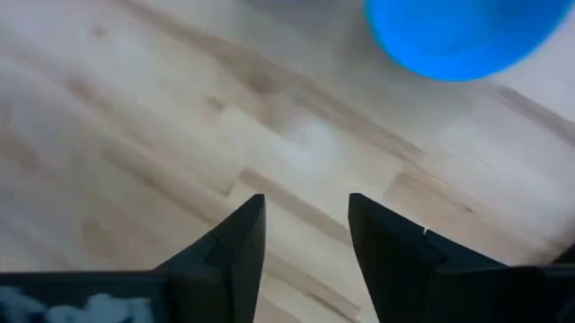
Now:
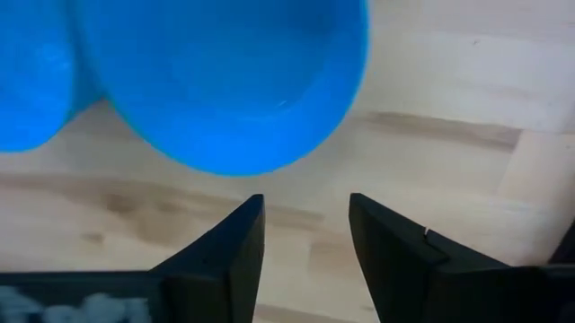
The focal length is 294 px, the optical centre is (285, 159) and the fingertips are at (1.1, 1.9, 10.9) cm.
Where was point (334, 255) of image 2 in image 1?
[416, 192]
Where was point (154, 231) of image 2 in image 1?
[277, 118]
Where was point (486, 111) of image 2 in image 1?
out of view
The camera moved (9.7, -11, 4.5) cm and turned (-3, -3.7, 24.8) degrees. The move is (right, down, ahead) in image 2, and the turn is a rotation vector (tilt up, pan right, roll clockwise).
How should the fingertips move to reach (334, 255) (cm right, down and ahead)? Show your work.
In image 1: (416, 192)
Lens distortion: small
Without the rotation = (416, 192) rotated by (3, 3.7, -24.8) degrees = (438, 114)
Disparity in y = 114 - 255 = -141 px
Pixels from centre = 114 - 159 = -45 px
Depth = (focal length * move down - pixels from centre * move ahead) / disparity = (294 * (-11) - (-45) * 4.5) / (-141) = (-3234 - (-202.5)) / (-141) = -3031.5 / (-141) = 21.5 cm
Right of the camera = (x - centre x) * depth / focal length = (334 - 285) * 21.5 / 294 = 3.6 cm
Down from the camera = (y - centre y) * depth / focal length = (255 - 159) * 21.5 / 294 = 7.0 cm
From the fingertips = (right, down, depth) - fingertips = (3.6, 7.0, 21.5) - (1.1, 1.9, 10.9) = (2.5, 5.1, 10.6) cm
Would the fingertips close on that exact spot? no
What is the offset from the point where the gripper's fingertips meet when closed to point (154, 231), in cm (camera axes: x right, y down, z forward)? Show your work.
In image 1: (277, 118)
Lens distortion: small
Without the rotation = (277, 118) rotated by (3, 3.7, -24.8) degrees = (276, 106)
Disparity in y = 106 - 231 = -125 px
Pixels from centre = 106 - 159 = -53 px
Depth = (focal length * move down - pixels from centre * move ahead) / disparity = (294 * (-11) - (-53) * 4.5) / (-125) = (-3234 - (-238.5)) / (-125) = -2995.5 / (-125) = 24.0 cm
Right of the camera = (x - centre x) * depth / focal length = (154 - 285) * 24.0 / 294 = -10.7 cm
Down from the camera = (y - centre y) * depth / focal length = (231 - 159) * 24.0 / 294 = 5.9 cm
From the fingertips = (right, down, depth) - fingertips = (-10.7, 5.9, 24.0) - (1.1, 1.9, 10.9) = (-11.8, 4.0, 13.1) cm
Would the fingertips close on that exact spot? no
